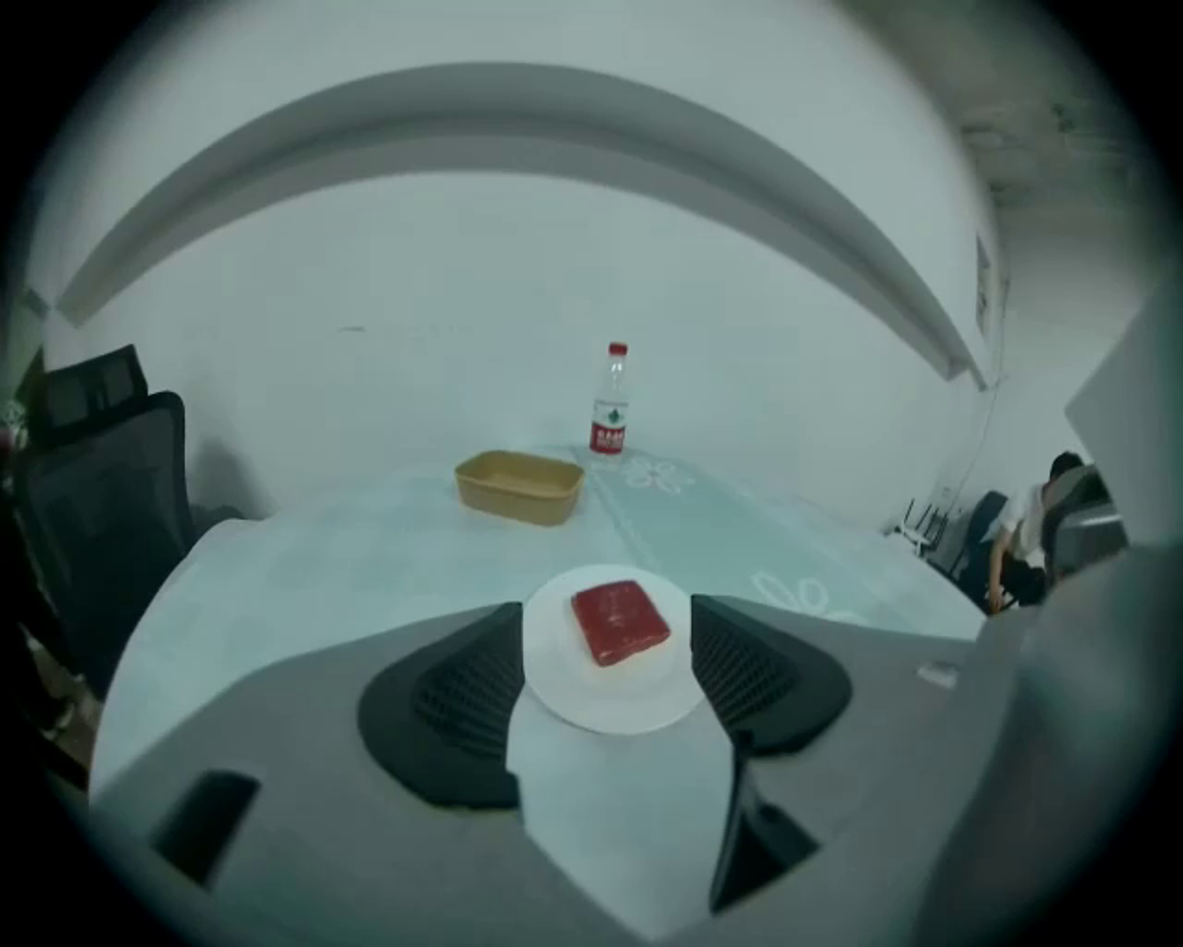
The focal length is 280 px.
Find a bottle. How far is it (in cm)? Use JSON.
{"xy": [610, 413], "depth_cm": 49.3}
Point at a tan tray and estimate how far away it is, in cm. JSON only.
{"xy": [527, 502], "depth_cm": 34.0}
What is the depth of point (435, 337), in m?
0.528
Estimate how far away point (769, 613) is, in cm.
6.7
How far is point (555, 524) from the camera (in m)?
0.354
